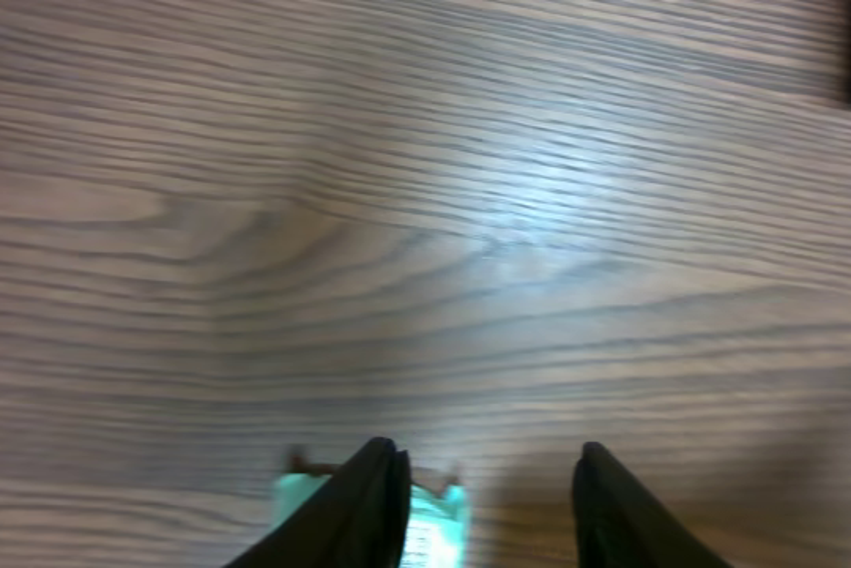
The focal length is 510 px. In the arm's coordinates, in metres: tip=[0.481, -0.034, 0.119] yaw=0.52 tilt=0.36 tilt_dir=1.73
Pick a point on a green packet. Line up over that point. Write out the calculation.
Green packet: pixel (438, 511)
Spot straight below the gripper: (443, 328)
Error right in the picture: about -0.003 m
Error up in the picture: about -0.076 m
Picture right, in the arm's axes = (cos(yaw), sin(yaw)) = (cos(0.52), sin(0.52)) = (0.868, 0.497)
Picture up, in the arm's axes = (-sin(yaw), cos(yaw)) = (-0.497, 0.868)
Move = error right * picture right + error up * picture up = -0.003 * (0.868, 0.497) + (-0.076) * (-0.497, 0.868) = (0.035, -0.067) m
Goal = tip + move = (0.481, -0.034) + (0.035, -0.067) = (0.516, -0.101) m
Length of the move = sqrt(0.035^2 + (-0.067)^2) = 0.076 m
Lined up before moving (within 0.02 m)? 0.076 >= 0.02, so no
